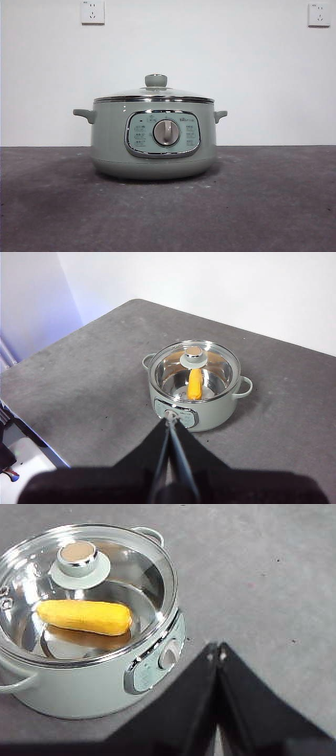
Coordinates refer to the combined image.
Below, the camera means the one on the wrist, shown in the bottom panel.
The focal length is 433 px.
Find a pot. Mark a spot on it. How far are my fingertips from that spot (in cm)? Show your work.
Where the fingertips would meet: pixel (216, 657), depth ≈ 13.3 cm
Pot: pixel (86, 670), depth ≈ 47.5 cm
Forward = object depth − fingertip depth = 47.5 − 13.3 = 34.2 cm
Right of the fingertips ≈ -14.2 cm
Down from the fingertips ≈ 8.3 cm
Total distance = √(forward² + right² + down²) = √(34.2² + (-14.2)² + 8.3²) = 37.9 cm
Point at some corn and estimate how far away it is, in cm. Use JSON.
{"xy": [83, 617], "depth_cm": 59.3}
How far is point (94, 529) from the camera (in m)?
0.622
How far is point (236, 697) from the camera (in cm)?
9.4
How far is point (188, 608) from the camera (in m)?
0.713
